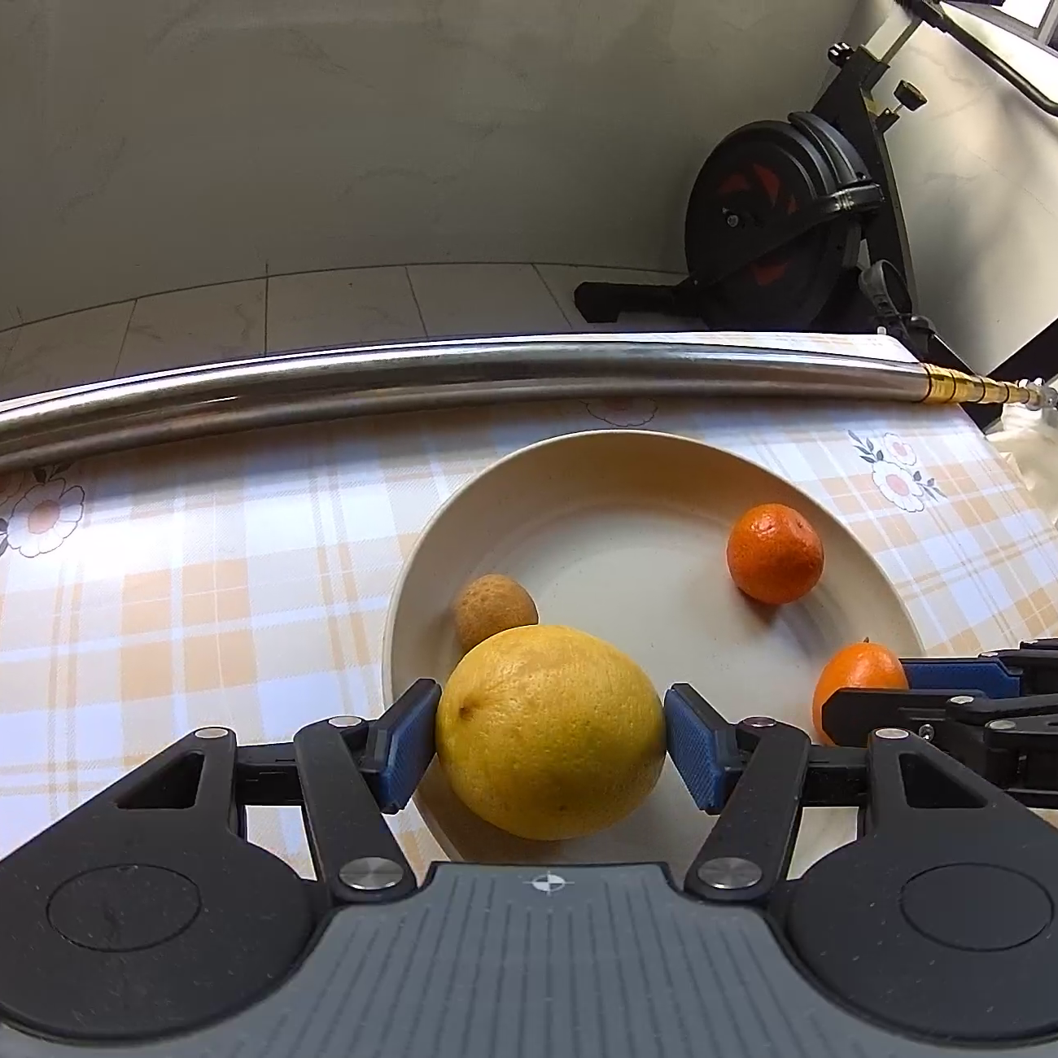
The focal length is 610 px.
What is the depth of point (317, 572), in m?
0.200
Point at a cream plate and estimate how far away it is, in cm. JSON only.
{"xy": [613, 523], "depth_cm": 23.4}
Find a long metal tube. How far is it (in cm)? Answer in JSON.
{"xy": [297, 387], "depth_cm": 22.4}
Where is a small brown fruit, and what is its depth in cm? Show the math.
Location: (491, 604)
Edges: (454, 621), (527, 593)
Apparent size = √((527 - 454)² + (621 - 593)²) = 78 px
Real size ≈ 2.4 cm
Distance from the camera = focal length × real size / apparent size = 610 × 2.4 / 78 = 18.8 cm
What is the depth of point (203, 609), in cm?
18.1
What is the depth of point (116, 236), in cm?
84.4
